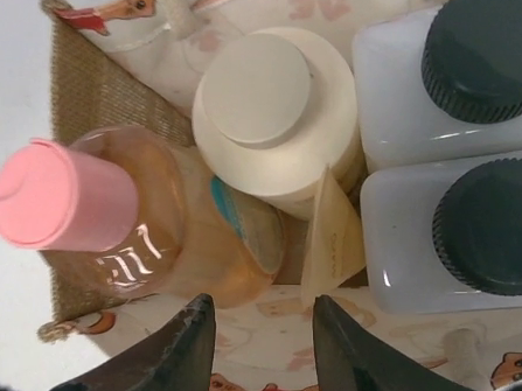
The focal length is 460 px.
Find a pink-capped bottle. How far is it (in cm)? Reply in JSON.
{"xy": [124, 210], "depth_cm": 13.8}
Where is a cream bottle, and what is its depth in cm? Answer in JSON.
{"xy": [275, 103], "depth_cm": 15.2}
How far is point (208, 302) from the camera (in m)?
0.136
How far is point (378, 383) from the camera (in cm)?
7.6
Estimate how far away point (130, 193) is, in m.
0.141
